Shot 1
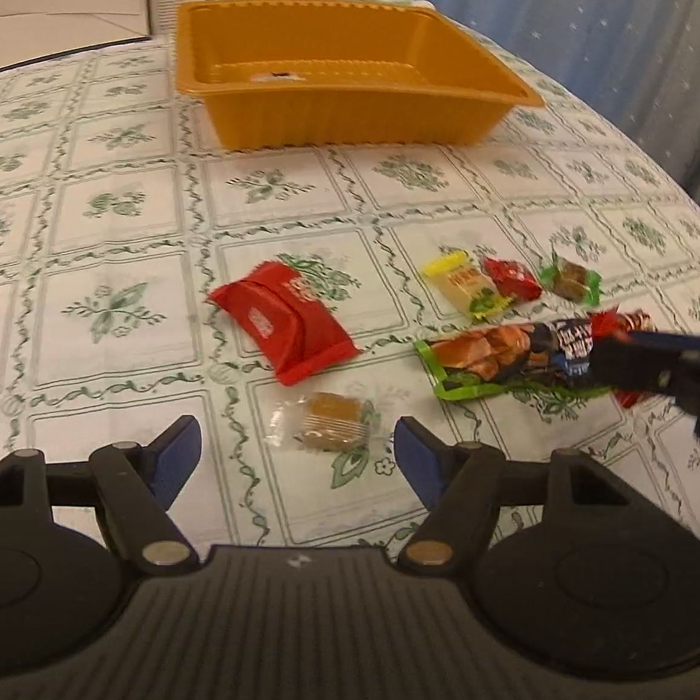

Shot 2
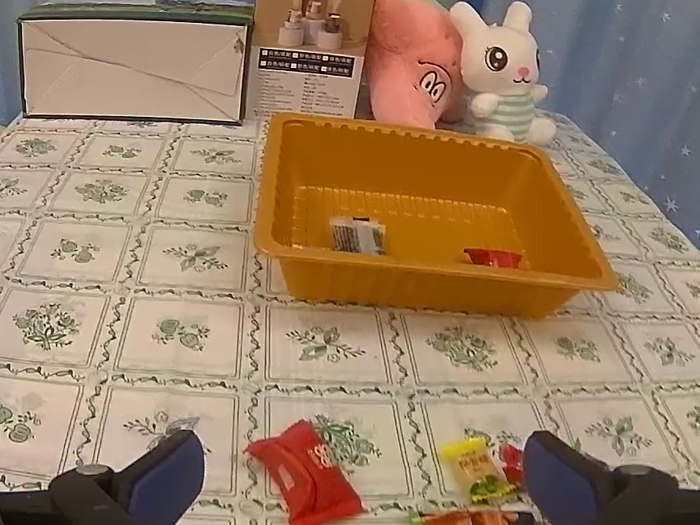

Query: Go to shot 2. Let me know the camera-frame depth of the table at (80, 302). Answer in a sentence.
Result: The range from the camera to the table at (80, 302) is 15.3 inches.
